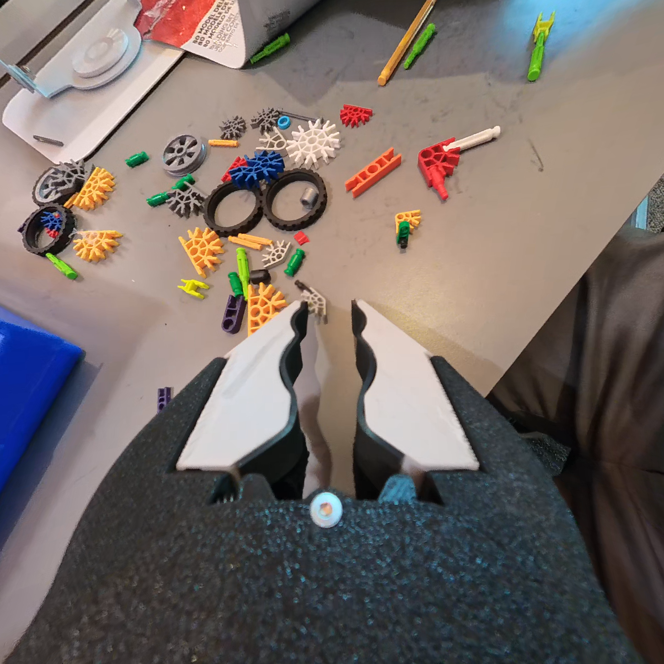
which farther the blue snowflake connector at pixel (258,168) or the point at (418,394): the blue snowflake connector at pixel (258,168)
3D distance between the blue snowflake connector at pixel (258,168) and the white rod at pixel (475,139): 5.4 inches
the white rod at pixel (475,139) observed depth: 6.5 inches
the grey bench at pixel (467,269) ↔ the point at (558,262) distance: 1.7 inches
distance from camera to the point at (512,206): 6.1 inches
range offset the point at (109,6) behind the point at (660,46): 5.7 inches
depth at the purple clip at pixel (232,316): 6.8 inches
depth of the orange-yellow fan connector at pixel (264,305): 6.6 inches
